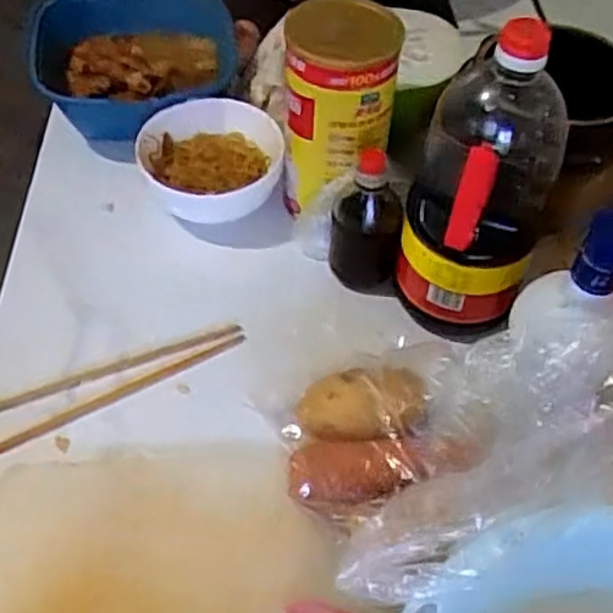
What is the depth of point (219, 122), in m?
0.745
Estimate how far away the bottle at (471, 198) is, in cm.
62.3
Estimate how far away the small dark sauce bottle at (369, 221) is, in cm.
70.3
